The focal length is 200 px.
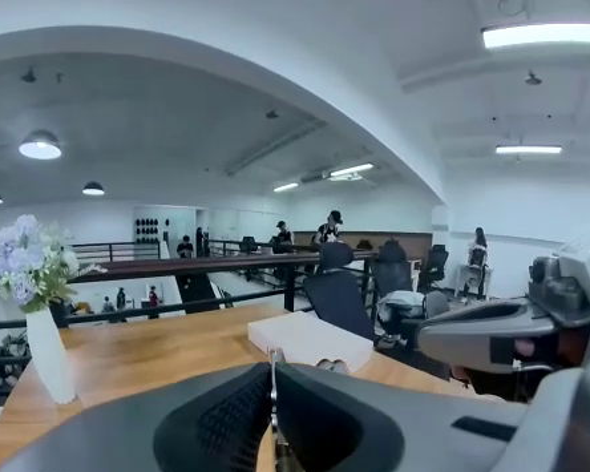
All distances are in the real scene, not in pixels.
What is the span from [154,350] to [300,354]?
43.8cm

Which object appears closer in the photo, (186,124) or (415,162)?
(415,162)

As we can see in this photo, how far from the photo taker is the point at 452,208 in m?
4.276

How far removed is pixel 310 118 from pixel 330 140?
0.904 meters

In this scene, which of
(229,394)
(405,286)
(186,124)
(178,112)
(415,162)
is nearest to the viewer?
(229,394)

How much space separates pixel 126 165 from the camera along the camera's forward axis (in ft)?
14.321

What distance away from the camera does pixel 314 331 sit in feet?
1.911

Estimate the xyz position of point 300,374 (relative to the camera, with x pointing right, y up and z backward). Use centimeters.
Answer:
(0.4, -6.6, -8.3)

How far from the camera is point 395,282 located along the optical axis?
192.7 cm

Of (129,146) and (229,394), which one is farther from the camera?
(129,146)

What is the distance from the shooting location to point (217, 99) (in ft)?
10.023

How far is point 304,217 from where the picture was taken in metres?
6.706

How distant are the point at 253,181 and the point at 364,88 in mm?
4781

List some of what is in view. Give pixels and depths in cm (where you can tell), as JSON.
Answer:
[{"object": "flower vase", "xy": [49, 353]}, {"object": "white box", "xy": [310, 338], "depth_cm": 53.8}, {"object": "tabletop", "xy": [160, 349], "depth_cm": 46.3}]

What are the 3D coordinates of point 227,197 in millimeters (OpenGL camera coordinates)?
(-2048, 1230, -6001)

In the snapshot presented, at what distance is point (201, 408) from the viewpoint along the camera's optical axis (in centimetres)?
5.2

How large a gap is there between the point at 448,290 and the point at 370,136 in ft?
14.115

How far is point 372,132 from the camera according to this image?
75.45 inches
